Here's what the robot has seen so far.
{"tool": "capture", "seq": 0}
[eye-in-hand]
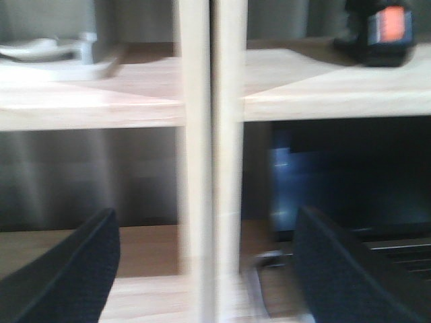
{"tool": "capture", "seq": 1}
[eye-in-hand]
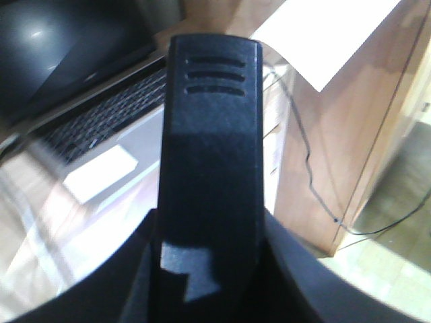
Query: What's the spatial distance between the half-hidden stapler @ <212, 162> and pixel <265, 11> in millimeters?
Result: 610 mm
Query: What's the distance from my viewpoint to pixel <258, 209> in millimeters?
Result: 94 mm
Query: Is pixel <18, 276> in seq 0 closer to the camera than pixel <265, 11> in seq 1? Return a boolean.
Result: True
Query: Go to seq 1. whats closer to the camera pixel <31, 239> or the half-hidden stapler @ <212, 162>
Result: The half-hidden stapler @ <212, 162>
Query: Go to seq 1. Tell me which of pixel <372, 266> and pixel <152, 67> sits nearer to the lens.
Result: Pixel <152, 67>
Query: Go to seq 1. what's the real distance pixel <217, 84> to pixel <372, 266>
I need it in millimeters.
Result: 1270 mm
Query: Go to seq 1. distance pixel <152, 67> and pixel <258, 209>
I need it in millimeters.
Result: 596 mm
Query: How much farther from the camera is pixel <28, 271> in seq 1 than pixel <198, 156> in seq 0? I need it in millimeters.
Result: 148 mm
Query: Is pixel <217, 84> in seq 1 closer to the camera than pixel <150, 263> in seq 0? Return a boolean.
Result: True
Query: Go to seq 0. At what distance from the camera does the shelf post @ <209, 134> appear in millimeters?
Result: 262 mm
